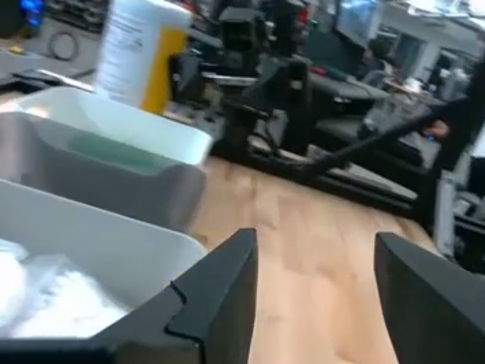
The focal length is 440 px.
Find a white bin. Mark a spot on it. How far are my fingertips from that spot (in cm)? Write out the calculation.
Where the fingertips would meet: pixel (317, 248), depth ≈ 11.0 cm
White bin: pixel (74, 107), depth ≈ 52.8 cm
Forward = object depth − fingertip depth = 52.8 − 11.0 = 41.8 cm
Right of the fingertips ≈ -25.3 cm
Down from the fingertips ≈ -9.5 cm
Straight-line distance = √(forward² + right² + down²) = √(41.8² + (-25.3)² + (-9.5)²) = 49.8 cm
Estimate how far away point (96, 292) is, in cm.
24.6
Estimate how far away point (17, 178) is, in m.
0.384
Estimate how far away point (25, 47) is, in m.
3.836
